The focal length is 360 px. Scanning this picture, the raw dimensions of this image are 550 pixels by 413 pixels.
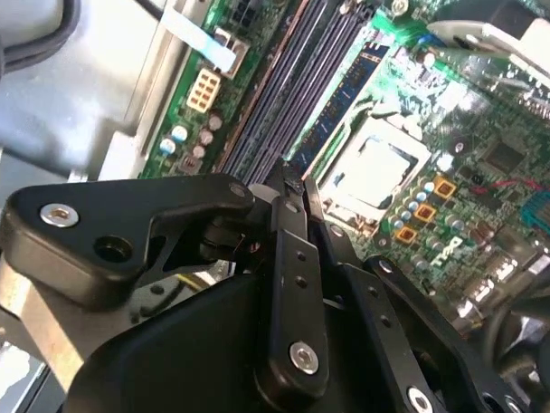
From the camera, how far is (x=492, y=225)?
236 mm

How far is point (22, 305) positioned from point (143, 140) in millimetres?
151

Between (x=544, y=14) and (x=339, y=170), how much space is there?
126mm

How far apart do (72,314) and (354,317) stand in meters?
0.060

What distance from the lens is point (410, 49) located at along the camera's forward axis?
0.594ft

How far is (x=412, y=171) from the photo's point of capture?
209mm

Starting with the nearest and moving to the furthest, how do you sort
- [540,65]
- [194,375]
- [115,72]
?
[194,375]
[540,65]
[115,72]

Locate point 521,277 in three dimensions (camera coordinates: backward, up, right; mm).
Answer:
(-219, -44, 154)

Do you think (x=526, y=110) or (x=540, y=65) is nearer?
(x=540, y=65)

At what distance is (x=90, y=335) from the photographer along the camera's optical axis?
0.206ft

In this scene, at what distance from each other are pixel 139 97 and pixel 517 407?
0.681 feet

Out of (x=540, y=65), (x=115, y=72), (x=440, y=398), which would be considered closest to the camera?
(x=440, y=398)

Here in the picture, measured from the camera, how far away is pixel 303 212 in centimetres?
13.1

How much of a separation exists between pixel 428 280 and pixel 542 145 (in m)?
0.112

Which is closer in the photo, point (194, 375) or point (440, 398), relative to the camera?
point (194, 375)

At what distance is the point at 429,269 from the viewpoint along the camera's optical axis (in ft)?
0.825

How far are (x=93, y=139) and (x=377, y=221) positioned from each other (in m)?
0.179

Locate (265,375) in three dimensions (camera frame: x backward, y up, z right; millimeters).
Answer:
(-61, -29, -2)

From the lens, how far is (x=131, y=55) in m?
0.191

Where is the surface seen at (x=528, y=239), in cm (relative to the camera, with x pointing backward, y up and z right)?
(-22.5, -2.1, 16.3)

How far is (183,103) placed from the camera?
0.188 m

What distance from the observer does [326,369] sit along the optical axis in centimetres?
6.4

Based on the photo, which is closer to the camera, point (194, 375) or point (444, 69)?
point (194, 375)
